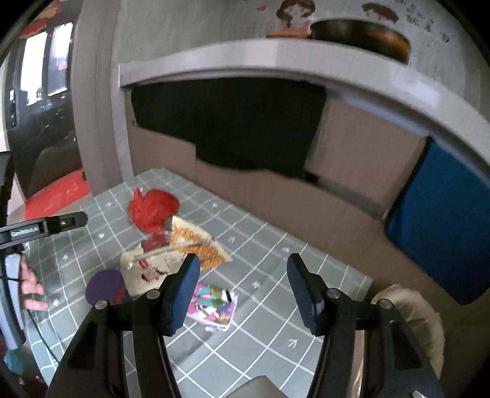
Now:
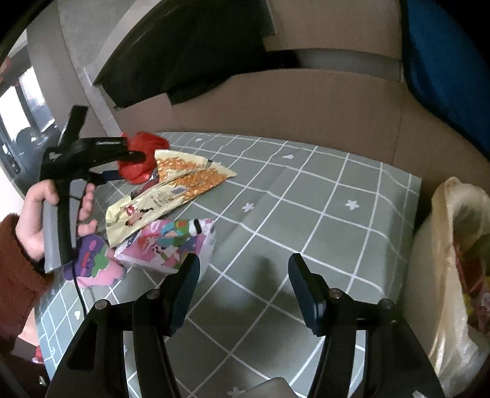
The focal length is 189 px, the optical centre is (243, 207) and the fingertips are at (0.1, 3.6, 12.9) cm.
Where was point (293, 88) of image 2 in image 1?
[306, 200]
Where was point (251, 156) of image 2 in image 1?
[259, 241]
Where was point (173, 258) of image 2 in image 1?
[213, 315]
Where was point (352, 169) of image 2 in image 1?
[326, 268]
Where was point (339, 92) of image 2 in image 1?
[336, 215]
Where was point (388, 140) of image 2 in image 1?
[357, 253]
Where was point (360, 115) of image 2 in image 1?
[345, 233]
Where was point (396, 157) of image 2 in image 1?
[359, 264]
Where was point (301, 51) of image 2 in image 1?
[325, 178]
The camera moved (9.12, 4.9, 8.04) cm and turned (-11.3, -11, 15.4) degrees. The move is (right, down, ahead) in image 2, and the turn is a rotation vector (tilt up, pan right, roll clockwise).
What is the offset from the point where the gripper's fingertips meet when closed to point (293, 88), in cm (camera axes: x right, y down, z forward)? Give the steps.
In image 1: (306, 200)
Lens distortion: too large to triangulate
Estimated depth ~ 20.7 cm
Right of the camera ~ 6.5 cm
Down from the camera ~ -15.7 cm
From the fingertips = (right, down, depth) - fingertips = (6.5, -15.7, 20.7) - (0.1, 3.6, 12.9) = (6.4, -19.3, 7.8) cm
If I closed now, would that point be between the fingertips? no
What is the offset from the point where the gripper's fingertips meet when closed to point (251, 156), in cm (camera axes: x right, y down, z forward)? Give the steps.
In image 1: (259, 241)
Lens distortion: small
Corrected for the turn = (259, 241) rotated by (11.3, 11, -15.4) degrees = (300, 194)
Disparity in x = 300 - 251 = 49 px
Pixels from centre = 300 - 243 = 57 px
Depth = (focal length * move right - pixels from centre * move ahead) / disparity = (189 * 9.12 - 57 * 8.04) / 49 = (1723.68 - 458.28) / 49 = 1265.4 / 49 = 25.8 cm
Right of the camera ~ 1.1 cm
Down from the camera ~ -7.1 cm
From the fingertips = (right, down, depth) - fingertips = (1.1, -7.1, 25.8) - (0.1, 3.6, 12.9) = (1.0, -10.7, 12.9) cm
If I closed now, would that point be between the fingertips? no
